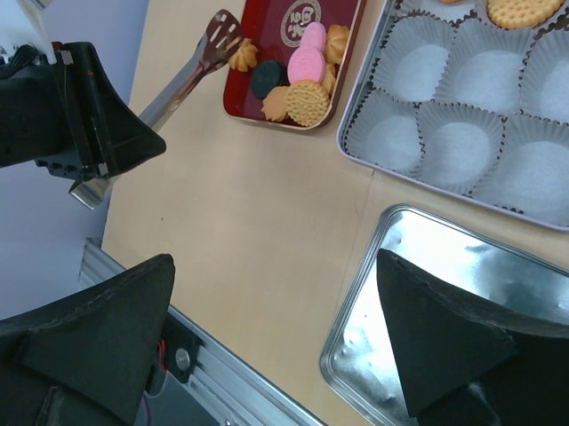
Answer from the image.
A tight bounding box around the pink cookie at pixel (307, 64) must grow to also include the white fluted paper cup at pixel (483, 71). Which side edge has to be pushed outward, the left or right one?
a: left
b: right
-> b
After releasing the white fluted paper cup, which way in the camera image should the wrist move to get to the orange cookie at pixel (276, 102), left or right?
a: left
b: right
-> a
